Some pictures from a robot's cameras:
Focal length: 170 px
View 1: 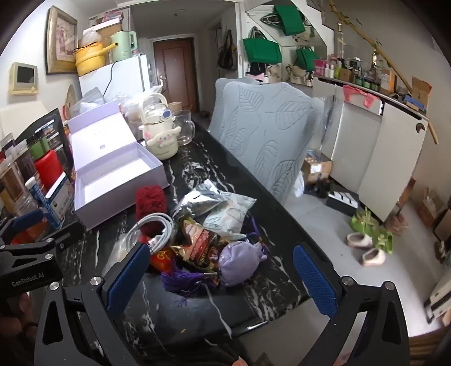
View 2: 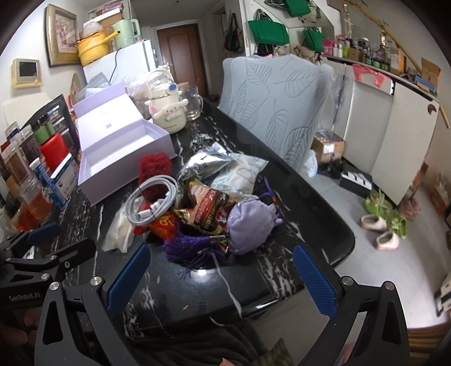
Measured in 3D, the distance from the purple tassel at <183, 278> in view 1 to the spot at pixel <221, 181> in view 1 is 247mm.
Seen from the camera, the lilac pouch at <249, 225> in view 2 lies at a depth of 164mm.
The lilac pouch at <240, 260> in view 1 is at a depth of 184mm.
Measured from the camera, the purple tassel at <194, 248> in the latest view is 173mm away.
